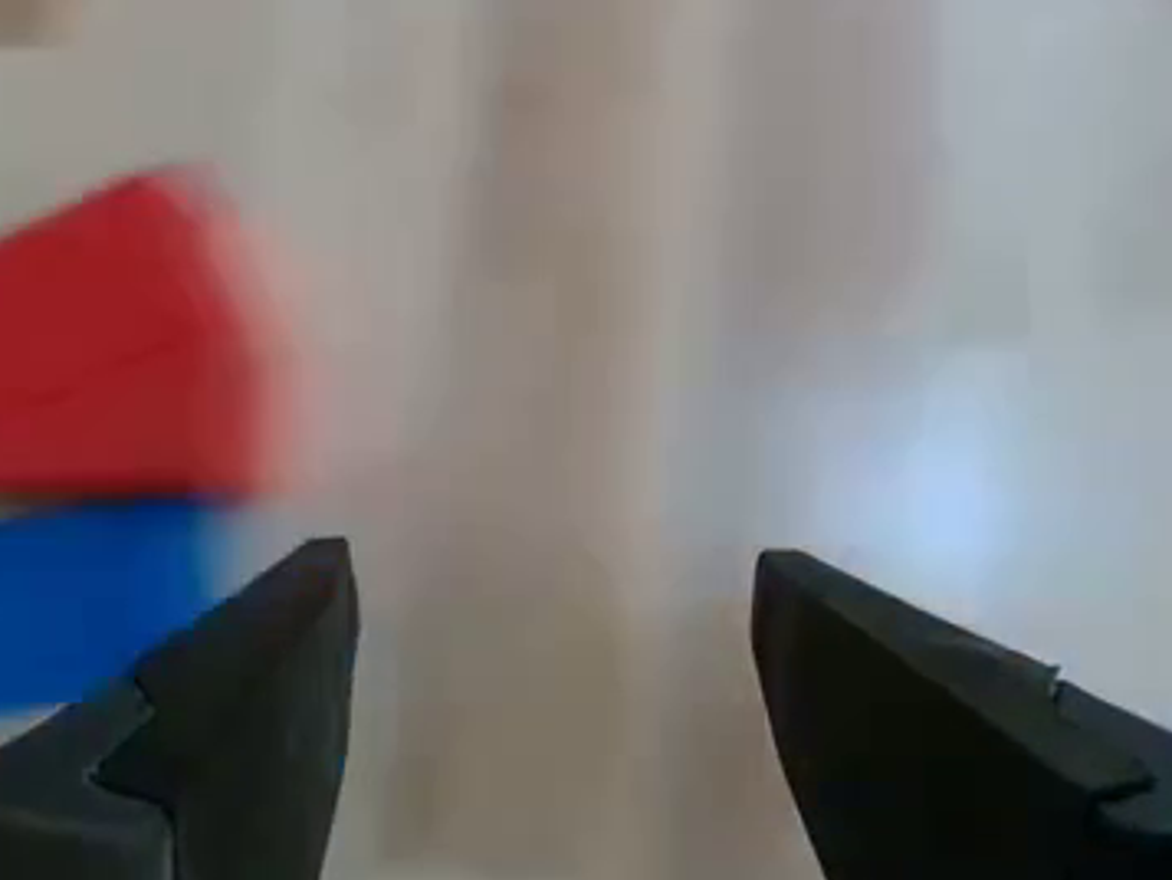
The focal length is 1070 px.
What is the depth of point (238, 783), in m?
0.070
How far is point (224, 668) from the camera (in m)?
0.076
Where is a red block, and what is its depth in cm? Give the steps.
Location: (73, 366)
Edge pixels: (42, 221), (97, 495)
Span in the image = sqrt((97 - 42)**2 + (495 - 221)**2) = 279 px
Real span ~ 4.9 cm
Distance from the camera = focal length * real span / span in the image = 1070 * 4.9 / 279 = 18.8 cm
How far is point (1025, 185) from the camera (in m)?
0.185
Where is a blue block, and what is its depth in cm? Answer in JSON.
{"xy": [1, 612], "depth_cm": 18.4}
